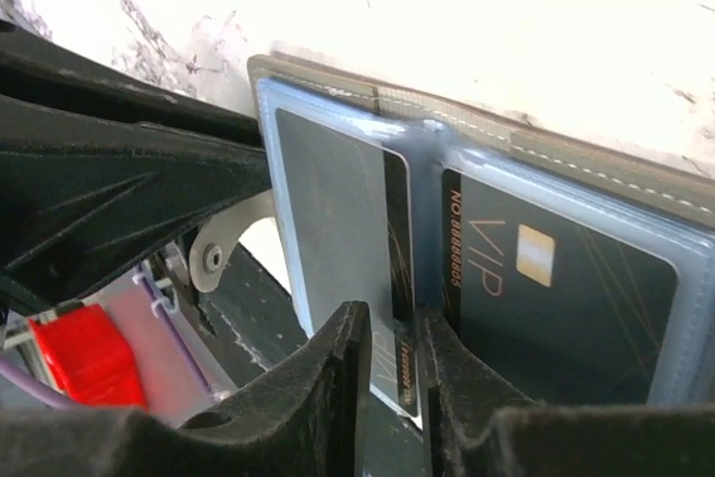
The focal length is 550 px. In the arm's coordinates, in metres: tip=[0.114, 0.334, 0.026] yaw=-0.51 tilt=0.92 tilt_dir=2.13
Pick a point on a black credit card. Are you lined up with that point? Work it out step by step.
Black credit card: pixel (559, 293)
Spot straight below the gripper: (393, 314)
Gap right in the picture ≈ 0.048 m
Gap up in the picture ≈ 0.029 m
Picture right, in the arm's axes = (cos(yaw), sin(yaw)) = (cos(-0.51), sin(-0.51)) = (0.873, -0.488)
Picture up, in the arm's axes = (-sin(yaw), cos(yaw)) = (0.488, 0.873)
Move = gap right × picture right + gap up × picture up = 0.048 × (0.873, -0.488) + 0.029 × (0.488, 0.873) = (0.056, 0.002) m
Target = tip + move = (0.114, 0.334) + (0.056, 0.002) = (0.170, 0.336) m
Distance to move = √(0.056² + 0.002²) = 0.056 m
Lined up (within 0.02 m)? 0.056 ≥ 0.02, so no
